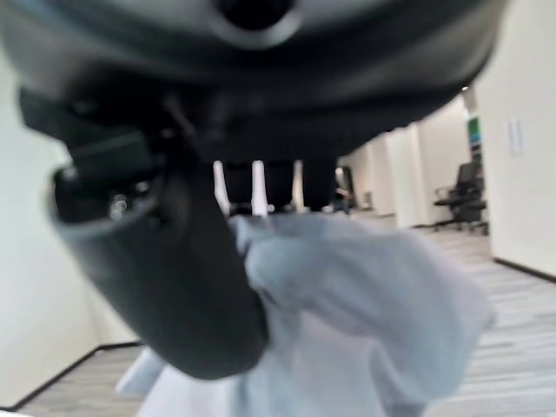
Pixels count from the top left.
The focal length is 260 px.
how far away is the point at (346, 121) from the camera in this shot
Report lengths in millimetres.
It's roughly 61 millimetres from the lens.
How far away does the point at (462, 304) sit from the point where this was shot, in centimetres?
Estimated at 10.8 centimetres.
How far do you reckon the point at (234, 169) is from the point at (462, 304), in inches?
I'd say 4.5 inches.
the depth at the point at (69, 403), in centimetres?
140.5 centimetres.
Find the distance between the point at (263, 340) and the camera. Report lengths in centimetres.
It's 9.5 centimetres away.
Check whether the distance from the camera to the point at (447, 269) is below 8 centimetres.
No.
